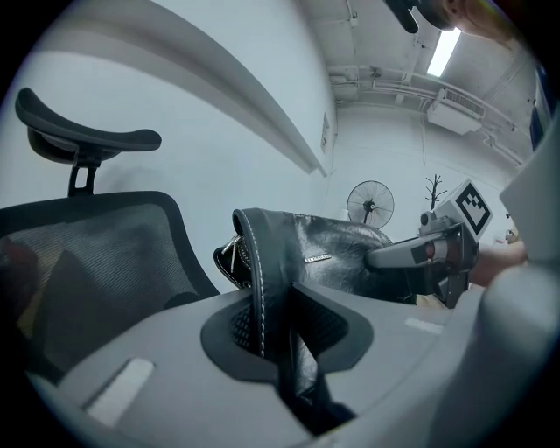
How distant is the spot at pixel [381, 187] from the spot at pixel [353, 136]? In feet, please. Number only.
3.5
Tell me: the spot at pixel [381, 187] or the spot at pixel [328, 192], which is nearer the camera?
spot at pixel [381, 187]
Is it the case that the spot at pixel [353, 136] is closer to the camera than the spot at pixel [171, 204]?
no
Looking at this photo, what's the depth of the spot at pixel [332, 185]? In feet, please. Number only.
7.2
